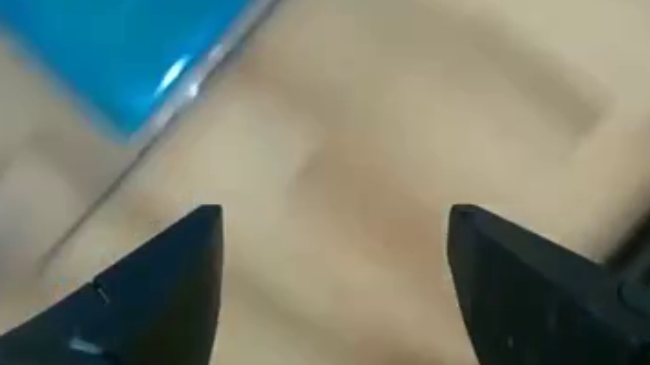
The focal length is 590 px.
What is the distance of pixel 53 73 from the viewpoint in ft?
0.988

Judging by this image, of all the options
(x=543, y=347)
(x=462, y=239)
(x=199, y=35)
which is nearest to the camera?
(x=543, y=347)

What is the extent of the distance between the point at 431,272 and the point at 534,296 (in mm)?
240

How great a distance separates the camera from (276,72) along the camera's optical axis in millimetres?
297

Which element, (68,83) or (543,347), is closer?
(543,347)

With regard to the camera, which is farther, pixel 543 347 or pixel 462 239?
pixel 462 239

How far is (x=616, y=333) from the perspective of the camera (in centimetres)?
6.5

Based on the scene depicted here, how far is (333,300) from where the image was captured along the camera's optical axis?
0.322 metres

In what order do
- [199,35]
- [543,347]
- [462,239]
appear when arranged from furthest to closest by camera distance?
[199,35]
[462,239]
[543,347]

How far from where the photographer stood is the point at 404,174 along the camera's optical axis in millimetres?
305

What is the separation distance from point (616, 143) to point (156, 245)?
26.8 centimetres

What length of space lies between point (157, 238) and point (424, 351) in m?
0.260

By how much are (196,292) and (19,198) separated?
10.86 inches

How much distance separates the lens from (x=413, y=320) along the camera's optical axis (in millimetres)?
322

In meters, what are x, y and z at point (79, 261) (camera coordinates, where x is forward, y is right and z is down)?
(0.324, -0.135, 0.043)

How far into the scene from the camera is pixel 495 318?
0.091 meters

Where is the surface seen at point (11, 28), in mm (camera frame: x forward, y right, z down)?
(296, -163, -80)

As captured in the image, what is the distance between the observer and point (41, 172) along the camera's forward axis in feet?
1.033

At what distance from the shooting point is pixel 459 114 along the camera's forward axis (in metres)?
0.297

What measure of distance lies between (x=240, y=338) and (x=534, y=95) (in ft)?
0.650

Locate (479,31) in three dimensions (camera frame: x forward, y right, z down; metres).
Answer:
(0.288, 0.074, -0.073)
